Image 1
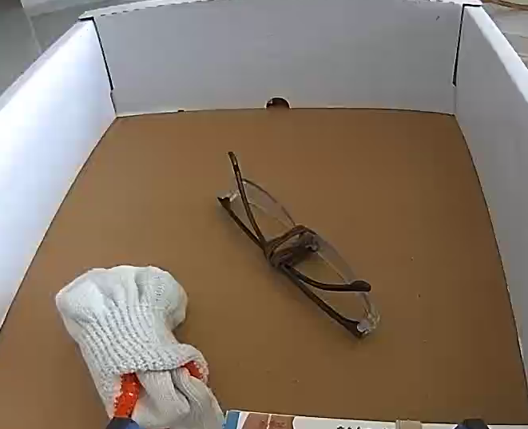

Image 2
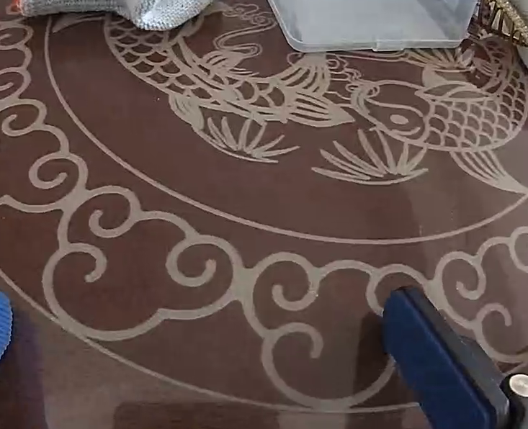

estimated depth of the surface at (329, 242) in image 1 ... 282 mm.
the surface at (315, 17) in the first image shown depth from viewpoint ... 343 mm.
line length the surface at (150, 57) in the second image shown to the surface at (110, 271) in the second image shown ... 90 mm.
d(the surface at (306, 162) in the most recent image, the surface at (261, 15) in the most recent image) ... 82 mm.
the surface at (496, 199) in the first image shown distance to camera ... 269 mm.
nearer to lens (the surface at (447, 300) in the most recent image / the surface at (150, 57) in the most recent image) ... The surface at (447, 300) in the most recent image.
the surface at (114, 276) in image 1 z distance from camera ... 225 mm.
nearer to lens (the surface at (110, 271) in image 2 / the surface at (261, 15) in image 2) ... The surface at (110, 271) in image 2.
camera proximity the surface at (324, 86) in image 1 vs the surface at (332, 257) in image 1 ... The surface at (332, 257) in image 1.
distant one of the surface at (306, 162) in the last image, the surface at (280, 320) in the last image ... The surface at (306, 162) in the last image.
